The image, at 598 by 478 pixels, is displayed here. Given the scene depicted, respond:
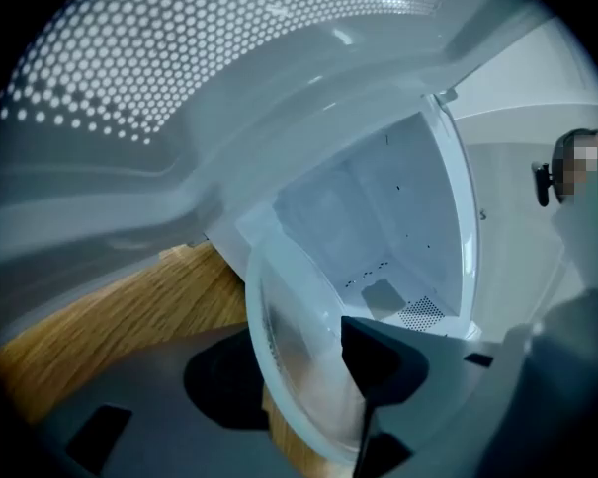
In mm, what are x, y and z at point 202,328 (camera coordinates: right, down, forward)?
(-66, 60, 82)

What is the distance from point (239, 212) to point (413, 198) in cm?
22.5

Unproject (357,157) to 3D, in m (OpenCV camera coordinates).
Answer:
(0.105, -0.150, 0.244)

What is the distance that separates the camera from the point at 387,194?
245mm

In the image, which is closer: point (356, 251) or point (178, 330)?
point (178, 330)

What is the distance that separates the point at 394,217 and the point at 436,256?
112 millimetres

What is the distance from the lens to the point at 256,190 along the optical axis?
8.7 centimetres

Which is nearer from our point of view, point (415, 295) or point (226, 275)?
point (226, 275)

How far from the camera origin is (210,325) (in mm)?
89

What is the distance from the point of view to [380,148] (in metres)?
0.166

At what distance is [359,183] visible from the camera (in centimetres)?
30.9

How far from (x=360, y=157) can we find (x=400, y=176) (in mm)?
87

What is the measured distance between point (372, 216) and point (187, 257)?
35.6 cm

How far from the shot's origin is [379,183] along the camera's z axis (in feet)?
0.816

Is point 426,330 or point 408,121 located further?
point 426,330

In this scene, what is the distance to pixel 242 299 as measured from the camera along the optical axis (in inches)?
5.25

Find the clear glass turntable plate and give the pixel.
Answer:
(293, 317)

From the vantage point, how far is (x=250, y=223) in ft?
0.389
